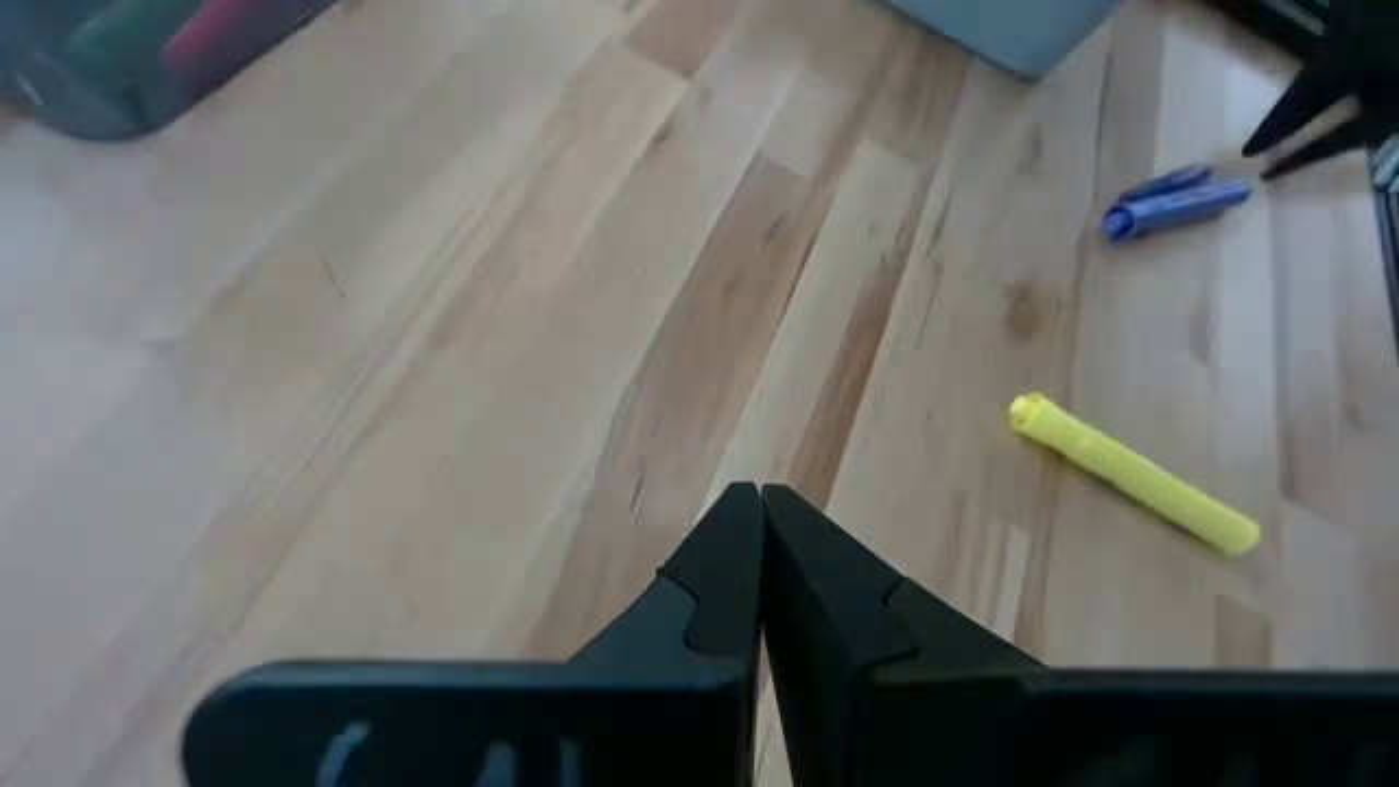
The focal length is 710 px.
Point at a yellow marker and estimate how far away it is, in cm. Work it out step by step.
Position in the image: (1041, 423)
Opposite edges: (1013, 403), (1252, 543)
Size in the image = sqrt((1252 - 1013)**2 + (543 - 403)**2) = 277 px
Physical size ~ 12.4 cm
Depth = focal length * physical size / size in the image = 710 * 12.4 / 277 = 31.8 cm
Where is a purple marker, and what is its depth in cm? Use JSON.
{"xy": [1188, 206], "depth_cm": 40.4}
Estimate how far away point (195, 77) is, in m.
0.256
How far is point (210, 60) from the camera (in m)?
0.259
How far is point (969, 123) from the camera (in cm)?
39.6
